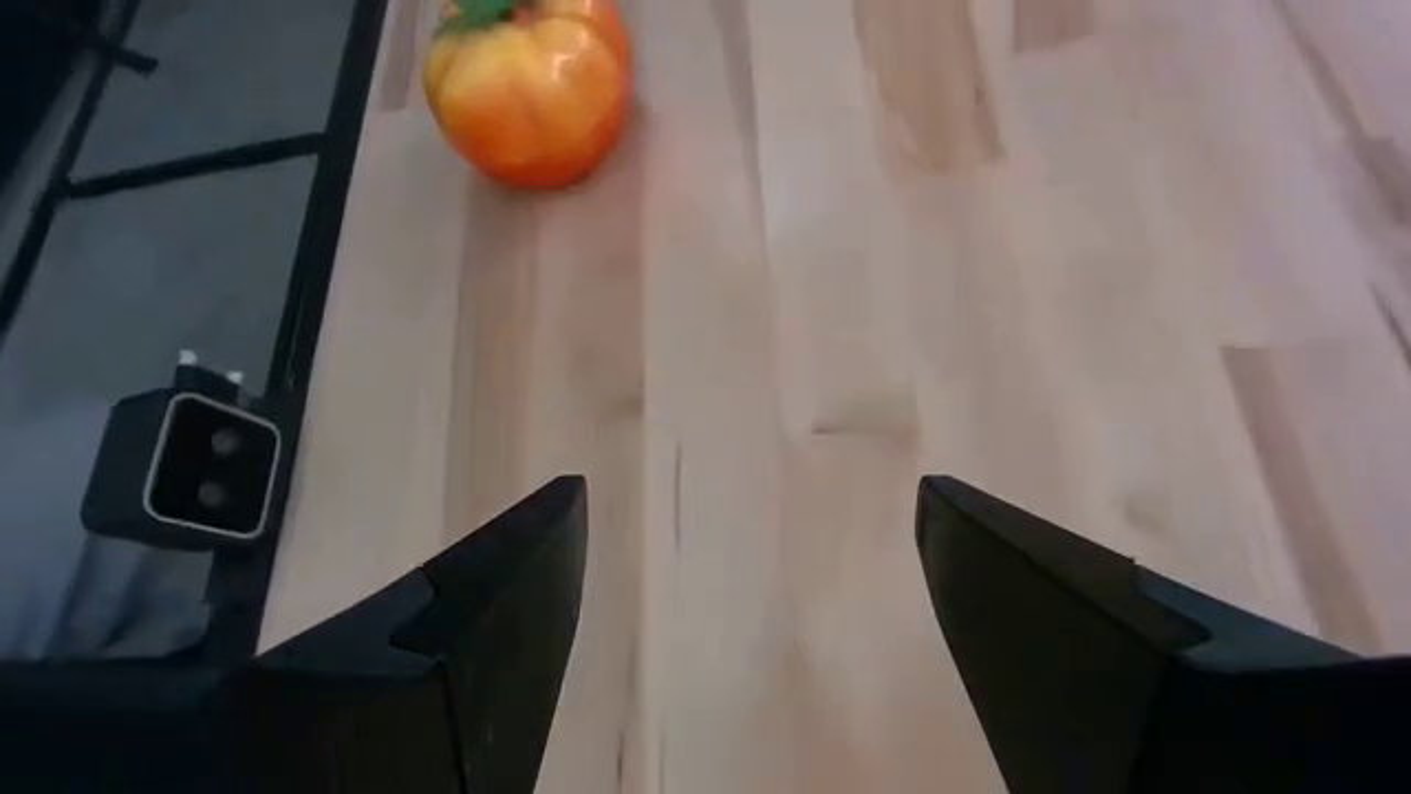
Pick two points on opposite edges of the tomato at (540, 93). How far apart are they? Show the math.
Physical size ≈ 7.2 cm
Edge pixels: (428, 93), (629, 93)
Apparent size = 629 − 428 = 201 px
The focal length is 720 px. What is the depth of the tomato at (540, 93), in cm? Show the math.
Distance from the camera = focal length × physical size ÷ apparent size = 720 × 7.2 ÷ 201 = 25.8 cm
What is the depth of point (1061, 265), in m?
0.231
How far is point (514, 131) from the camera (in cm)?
25.4
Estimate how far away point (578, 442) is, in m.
0.248
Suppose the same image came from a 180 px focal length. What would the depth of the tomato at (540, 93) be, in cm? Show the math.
Distance from the camera = focal length × physical size ÷ apparent size = 180 × 7.2 ÷ 201 = 6.4 cm
